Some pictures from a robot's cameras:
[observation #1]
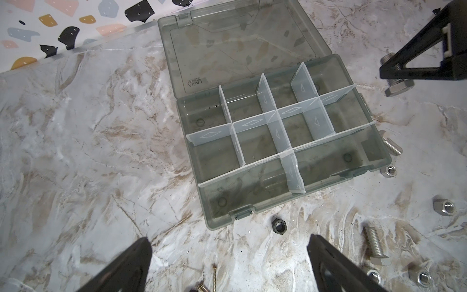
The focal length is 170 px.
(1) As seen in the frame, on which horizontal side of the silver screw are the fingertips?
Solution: left
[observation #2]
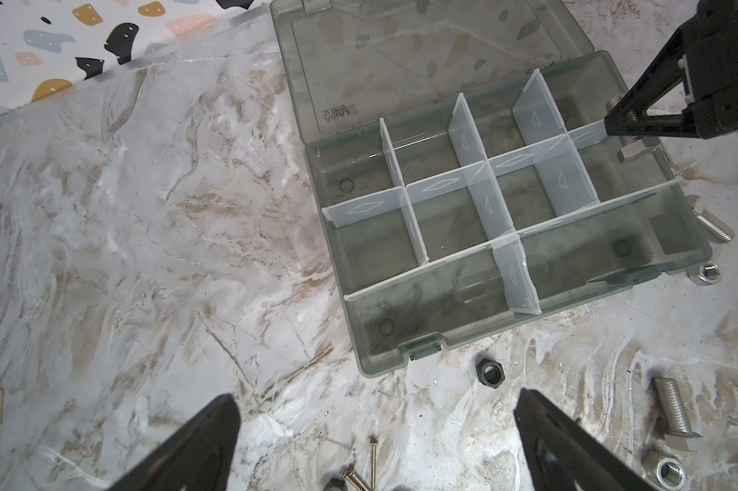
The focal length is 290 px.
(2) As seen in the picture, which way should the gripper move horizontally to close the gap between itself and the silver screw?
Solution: right
